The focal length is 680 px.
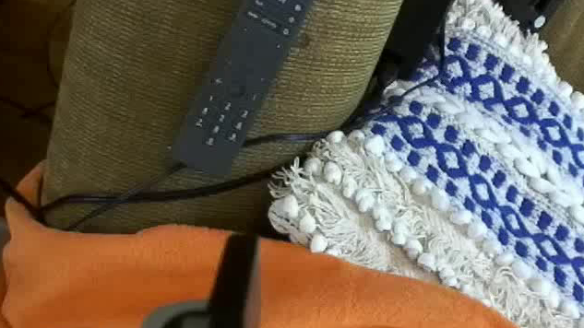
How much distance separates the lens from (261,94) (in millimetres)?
483

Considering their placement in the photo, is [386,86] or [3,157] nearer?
[386,86]

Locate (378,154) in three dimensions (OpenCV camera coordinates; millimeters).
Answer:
(71, -8, 553)

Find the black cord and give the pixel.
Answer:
(178,194)

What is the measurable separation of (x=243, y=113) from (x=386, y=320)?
176 millimetres

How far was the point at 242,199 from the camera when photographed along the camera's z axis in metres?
0.534

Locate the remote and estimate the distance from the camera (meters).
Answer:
(254, 49), 0.470 meters

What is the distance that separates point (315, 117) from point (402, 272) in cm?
13.9

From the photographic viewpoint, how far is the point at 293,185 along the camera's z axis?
1.673 ft

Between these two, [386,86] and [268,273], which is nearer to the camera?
[268,273]

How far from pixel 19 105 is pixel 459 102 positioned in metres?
0.706

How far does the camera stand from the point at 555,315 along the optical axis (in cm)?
55.5

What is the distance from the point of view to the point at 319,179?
521 millimetres

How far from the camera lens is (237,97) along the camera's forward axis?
0.478 meters

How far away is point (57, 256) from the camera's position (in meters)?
0.538

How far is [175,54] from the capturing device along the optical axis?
1.601 ft

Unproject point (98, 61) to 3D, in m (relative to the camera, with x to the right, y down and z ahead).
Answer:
(-0.144, -0.077, 0.512)

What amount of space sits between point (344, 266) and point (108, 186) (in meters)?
0.195
